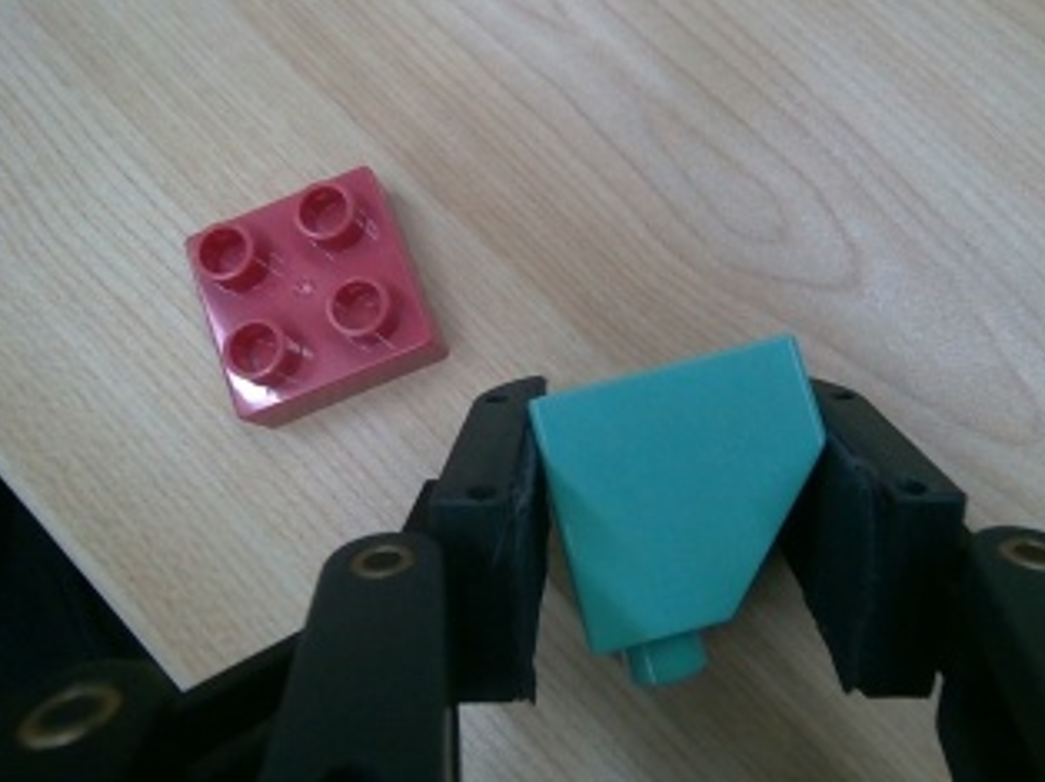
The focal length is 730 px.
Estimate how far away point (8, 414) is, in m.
0.118
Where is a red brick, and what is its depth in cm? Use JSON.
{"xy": [311, 291], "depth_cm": 10.9}
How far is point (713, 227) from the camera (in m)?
0.119
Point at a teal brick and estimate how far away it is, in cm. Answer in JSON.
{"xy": [670, 484], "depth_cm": 7.8}
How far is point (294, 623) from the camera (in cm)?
10.9
